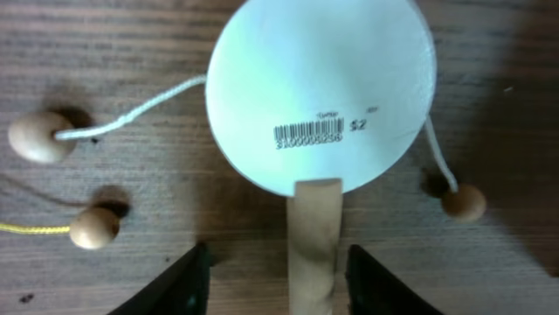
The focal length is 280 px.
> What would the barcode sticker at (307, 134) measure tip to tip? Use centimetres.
1.7 cm
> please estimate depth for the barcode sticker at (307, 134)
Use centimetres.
7.0 cm
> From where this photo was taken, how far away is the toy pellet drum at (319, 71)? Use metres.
0.063 m
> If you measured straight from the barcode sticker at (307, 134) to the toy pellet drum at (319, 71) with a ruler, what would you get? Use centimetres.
1.5 cm
